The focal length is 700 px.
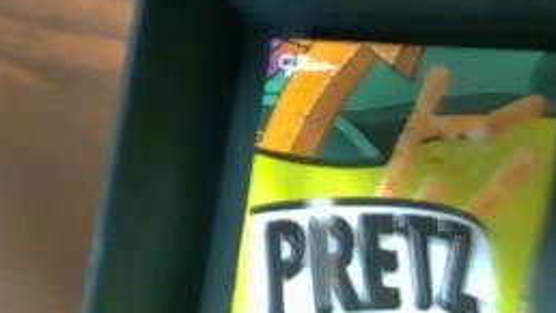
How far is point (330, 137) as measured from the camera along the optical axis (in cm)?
19.7

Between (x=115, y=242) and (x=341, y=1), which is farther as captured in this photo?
(x=341, y=1)

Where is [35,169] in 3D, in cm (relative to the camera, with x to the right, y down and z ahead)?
(-9.1, 0.5, 25.4)

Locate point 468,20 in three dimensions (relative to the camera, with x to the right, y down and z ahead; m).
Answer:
(0.049, -0.036, 0.197)

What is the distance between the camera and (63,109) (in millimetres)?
255

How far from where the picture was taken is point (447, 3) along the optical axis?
19.0 centimetres

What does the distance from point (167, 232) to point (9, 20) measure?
130mm

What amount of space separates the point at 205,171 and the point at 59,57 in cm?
8.6

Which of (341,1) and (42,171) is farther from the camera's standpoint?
(42,171)

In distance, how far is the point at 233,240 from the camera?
229 mm

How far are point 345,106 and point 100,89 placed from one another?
10.0 cm

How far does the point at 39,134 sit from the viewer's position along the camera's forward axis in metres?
0.26

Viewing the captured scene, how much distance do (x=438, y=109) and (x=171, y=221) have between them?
0.08 meters

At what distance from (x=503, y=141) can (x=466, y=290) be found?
0.04 metres

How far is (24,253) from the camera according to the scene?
9.83 inches

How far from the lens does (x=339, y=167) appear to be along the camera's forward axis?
0.19 meters

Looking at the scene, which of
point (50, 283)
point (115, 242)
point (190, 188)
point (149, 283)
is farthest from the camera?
point (50, 283)

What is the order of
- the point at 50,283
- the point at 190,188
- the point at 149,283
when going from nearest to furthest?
the point at 149,283, the point at 190,188, the point at 50,283

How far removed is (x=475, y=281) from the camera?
0.586 ft

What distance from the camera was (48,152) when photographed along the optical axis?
0.833 ft

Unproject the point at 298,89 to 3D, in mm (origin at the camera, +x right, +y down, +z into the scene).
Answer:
(5, -19, 202)

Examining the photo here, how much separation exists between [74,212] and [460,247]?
136 mm

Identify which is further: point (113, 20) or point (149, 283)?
point (113, 20)
